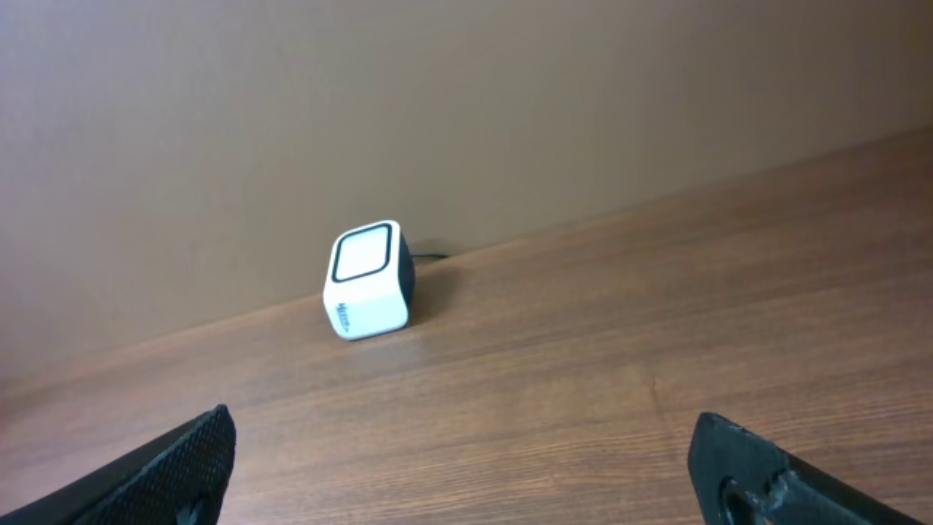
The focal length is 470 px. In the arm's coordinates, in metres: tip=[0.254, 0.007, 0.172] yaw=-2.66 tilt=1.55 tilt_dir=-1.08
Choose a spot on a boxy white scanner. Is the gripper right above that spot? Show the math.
Boxy white scanner: pixel (368, 277)
Spot straight below the gripper: below the picture
Gap right in the picture ≈ -0.151 m
Gap up in the picture ≈ 0.379 m
Picture right, in the arm's axes = (cos(yaw), sin(yaw)) = (cos(-2.66), sin(-2.66)) = (-0.886, -0.463)
Picture up, in the arm's axes = (-sin(yaw), cos(yaw)) = (0.463, -0.886)
Move = gap right * picture right + gap up * picture up = -0.151 * (-0.886, -0.463) + 0.379 * (0.463, -0.886) = (0.309, -0.266) m
New position = tip + move = (0.254, 0.007) + (0.309, -0.266) = (0.563, -0.259) m
Distance to move = sqrt(0.309^2 + (-0.266)^2) = 0.408 m
Lined up (within 0.02 m)? 0.408 >= 0.02, so no
